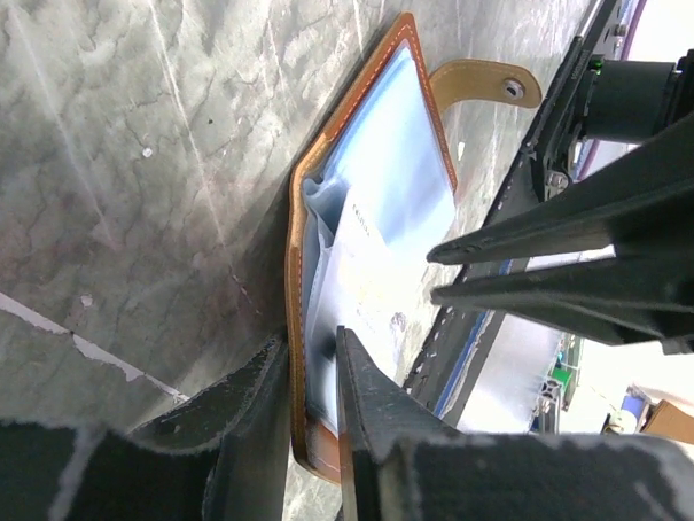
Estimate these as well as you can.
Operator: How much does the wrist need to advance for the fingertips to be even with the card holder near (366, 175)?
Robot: Around 56 mm
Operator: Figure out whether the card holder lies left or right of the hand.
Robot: Right
